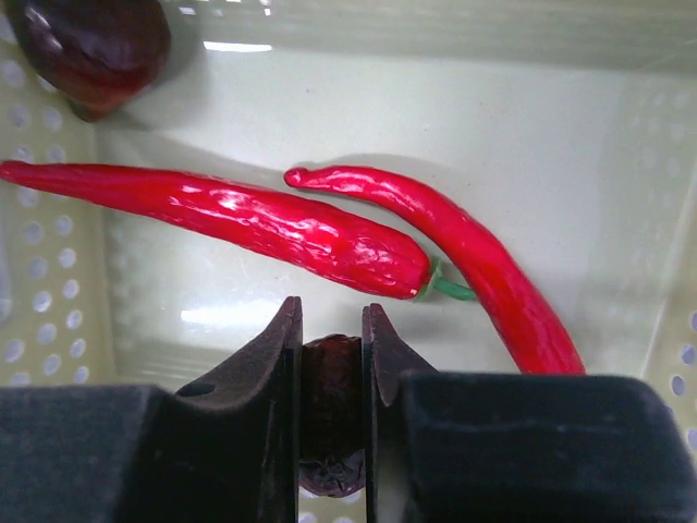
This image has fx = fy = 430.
Input: camera to the point at <186, 170> distance pls
In inches, please. Reply in plain English.
Output: I'd estimate 7.6 inches.
Input: In this image, which is closer: the point at <639, 62> or the point at <76, 357>? Reply in plain English.
Output: The nearer one is the point at <639, 62>.
Input: Give me the direct distance from the point at <318, 191> to the point at <314, 242>. In inches, please. Reply in plain English.
Output: roughly 1.1 inches
Input: Estimate the distance between the camera and the point at <318, 191>. In inches, please. Reply in plain English.
Output: 7.5 inches from the camera.
